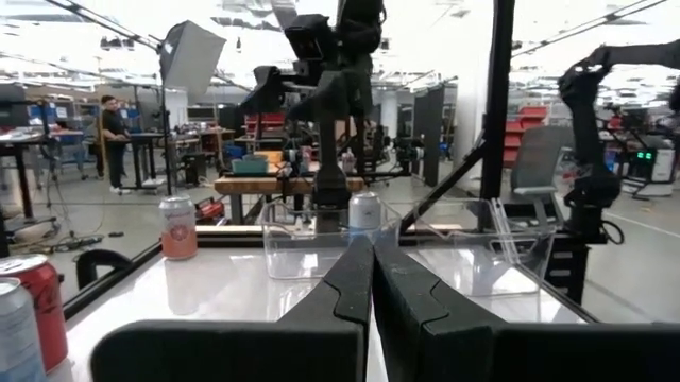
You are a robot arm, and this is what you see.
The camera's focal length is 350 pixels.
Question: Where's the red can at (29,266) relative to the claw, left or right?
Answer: Left.

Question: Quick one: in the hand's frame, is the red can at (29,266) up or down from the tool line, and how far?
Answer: Down by 0.137 metres.

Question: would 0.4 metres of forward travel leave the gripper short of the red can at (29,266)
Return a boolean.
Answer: False

